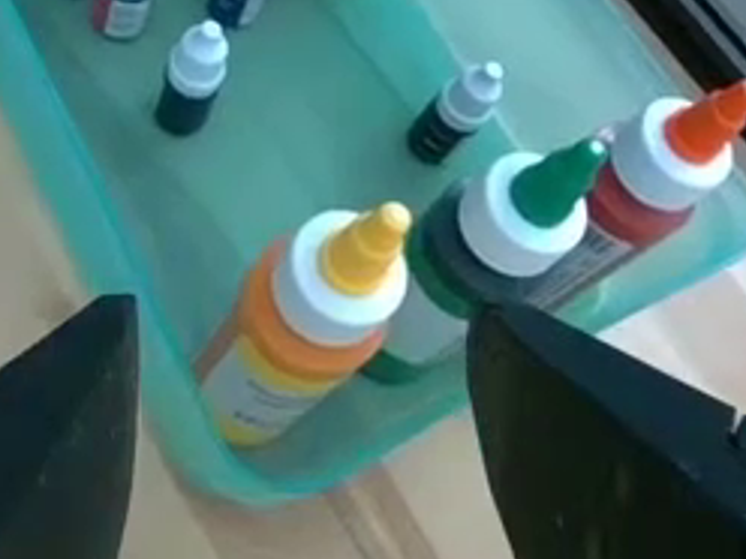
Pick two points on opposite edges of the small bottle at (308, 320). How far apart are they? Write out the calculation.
True size: about 3.1 cm
Edges: (244, 282), (369, 356)
Apparent size = sqrt((369 - 244)^2 + (356 - 282)^2) = 145 px
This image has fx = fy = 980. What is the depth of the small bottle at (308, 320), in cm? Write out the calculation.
Depth = focal length * true size / apparent size = 980 * 3.1 / 145 = 21.0 cm
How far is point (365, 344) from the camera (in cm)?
21.1
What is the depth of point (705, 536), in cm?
6.7
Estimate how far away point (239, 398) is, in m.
0.240
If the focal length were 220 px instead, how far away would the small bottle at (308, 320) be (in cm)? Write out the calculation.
Depth = focal length * true size / apparent size = 220 * 3.1 / 145 = 4.7 cm
